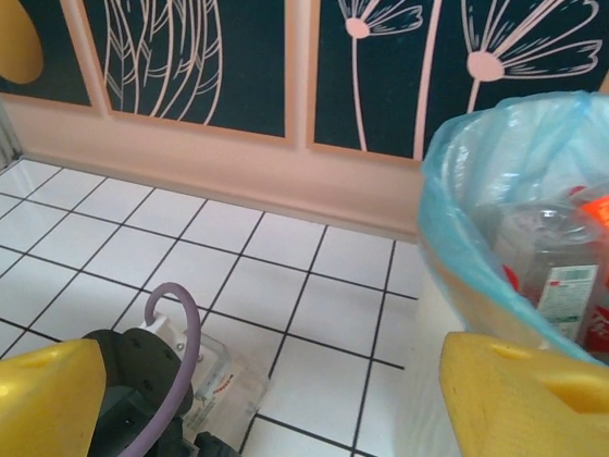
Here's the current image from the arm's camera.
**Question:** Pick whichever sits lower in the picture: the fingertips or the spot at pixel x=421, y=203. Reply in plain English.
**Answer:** In the picture, the fingertips appear lower than the spot at pixel x=421, y=203.

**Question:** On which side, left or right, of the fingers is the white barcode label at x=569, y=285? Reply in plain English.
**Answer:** Looks like right.

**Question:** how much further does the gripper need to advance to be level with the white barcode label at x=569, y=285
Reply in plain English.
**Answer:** Approximately 131 mm.

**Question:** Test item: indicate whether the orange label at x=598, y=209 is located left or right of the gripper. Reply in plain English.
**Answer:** right

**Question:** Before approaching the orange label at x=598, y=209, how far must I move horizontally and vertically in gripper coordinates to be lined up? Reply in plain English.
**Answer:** Move 210 mm right and 52 mm down.

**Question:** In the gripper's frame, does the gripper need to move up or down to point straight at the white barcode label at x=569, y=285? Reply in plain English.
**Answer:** It's down.

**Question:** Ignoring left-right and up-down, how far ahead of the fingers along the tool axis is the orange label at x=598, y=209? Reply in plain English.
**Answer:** Estimated 170 mm.

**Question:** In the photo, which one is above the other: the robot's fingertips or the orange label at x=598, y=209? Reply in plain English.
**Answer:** The orange label at x=598, y=209 appears above the robot's fingertips in the photo.

